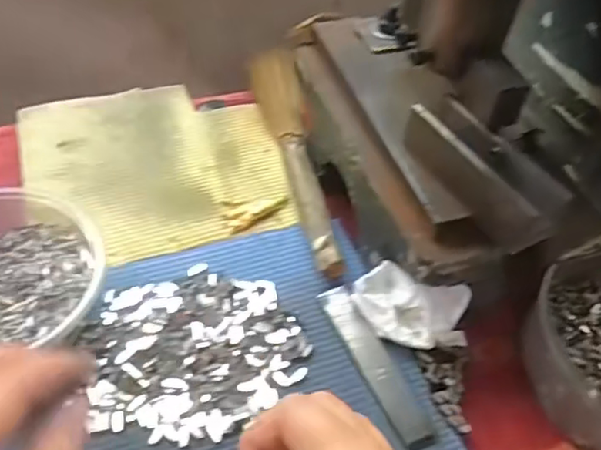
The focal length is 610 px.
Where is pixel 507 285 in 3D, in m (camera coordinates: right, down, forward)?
(0.130, 0.038, 0.380)

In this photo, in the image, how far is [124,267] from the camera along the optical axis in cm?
36.7

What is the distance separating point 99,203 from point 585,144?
1.010ft

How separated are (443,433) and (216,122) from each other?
28.1cm

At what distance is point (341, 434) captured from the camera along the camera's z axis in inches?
9.71

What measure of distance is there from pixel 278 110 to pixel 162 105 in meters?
0.09

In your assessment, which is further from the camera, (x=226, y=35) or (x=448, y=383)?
(x=226, y=35)

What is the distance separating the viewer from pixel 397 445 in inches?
11.98

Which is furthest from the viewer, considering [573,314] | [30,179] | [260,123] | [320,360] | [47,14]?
[47,14]

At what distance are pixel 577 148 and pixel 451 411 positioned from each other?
0.18 meters

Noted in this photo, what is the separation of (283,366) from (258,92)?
24.5 centimetres

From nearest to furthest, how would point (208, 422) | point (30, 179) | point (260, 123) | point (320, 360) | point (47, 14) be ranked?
point (208, 422) < point (320, 360) < point (30, 179) < point (260, 123) < point (47, 14)

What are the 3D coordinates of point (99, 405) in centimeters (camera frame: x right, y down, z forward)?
(-10.2, 9.2, 30.7)

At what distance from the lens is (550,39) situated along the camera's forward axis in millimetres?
384

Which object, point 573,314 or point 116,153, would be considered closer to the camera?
point 573,314

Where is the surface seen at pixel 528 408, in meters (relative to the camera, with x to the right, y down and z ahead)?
(0.126, 0.102, 0.335)

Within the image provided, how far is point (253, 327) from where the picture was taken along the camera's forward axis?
33.8 centimetres

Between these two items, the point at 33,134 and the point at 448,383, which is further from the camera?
the point at 33,134

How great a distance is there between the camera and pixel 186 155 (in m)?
0.44

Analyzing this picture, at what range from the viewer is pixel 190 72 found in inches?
26.31

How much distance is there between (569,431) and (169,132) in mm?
329

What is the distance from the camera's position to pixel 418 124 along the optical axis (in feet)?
1.07

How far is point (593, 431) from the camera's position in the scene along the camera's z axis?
32.1 cm
